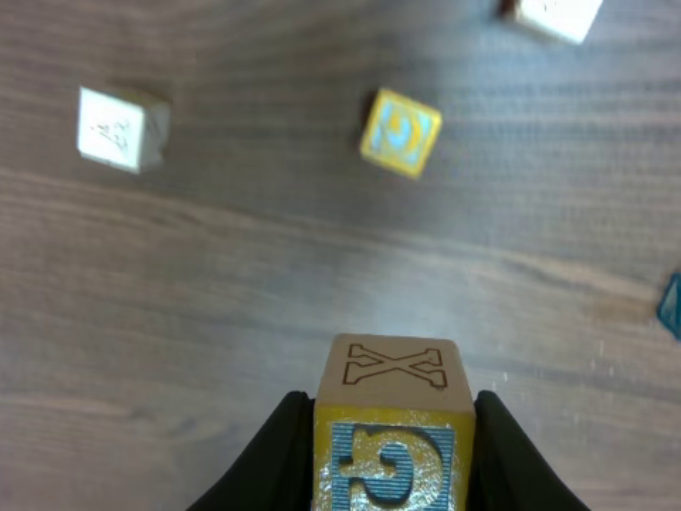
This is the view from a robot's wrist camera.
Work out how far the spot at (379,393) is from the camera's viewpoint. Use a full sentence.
The spot at (379,393) is at a depth of 8.3 centimeters.
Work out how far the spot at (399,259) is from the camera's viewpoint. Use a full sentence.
The spot at (399,259) is at a depth of 26.3 centimeters.
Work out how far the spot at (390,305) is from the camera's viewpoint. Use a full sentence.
The spot at (390,305) is at a depth of 27.6 centimeters.
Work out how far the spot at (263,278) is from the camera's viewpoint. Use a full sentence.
The spot at (263,278) is at a depth of 28.0 centimeters.
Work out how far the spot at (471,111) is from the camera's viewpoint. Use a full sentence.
The spot at (471,111) is at a depth of 22.6 centimeters.
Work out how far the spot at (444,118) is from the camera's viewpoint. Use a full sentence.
The spot at (444,118) is at a depth of 22.9 centimeters.
